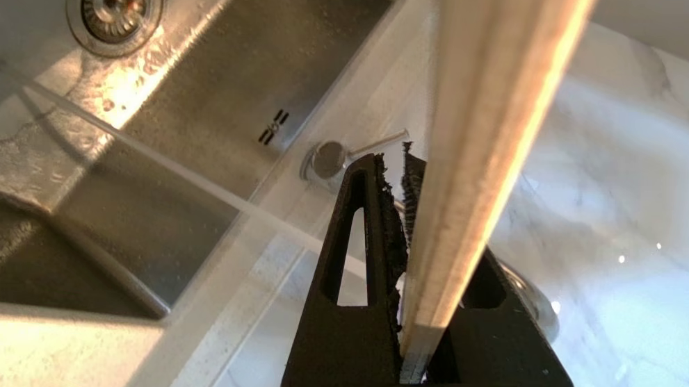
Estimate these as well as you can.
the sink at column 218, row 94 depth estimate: 568 millimetres
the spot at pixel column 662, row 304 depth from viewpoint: 527 millimetres
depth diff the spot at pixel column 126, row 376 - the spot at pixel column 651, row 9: -162 millimetres
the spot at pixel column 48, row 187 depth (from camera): 512 millimetres
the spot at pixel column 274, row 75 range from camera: 571 millimetres
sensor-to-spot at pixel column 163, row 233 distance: 519 millimetres
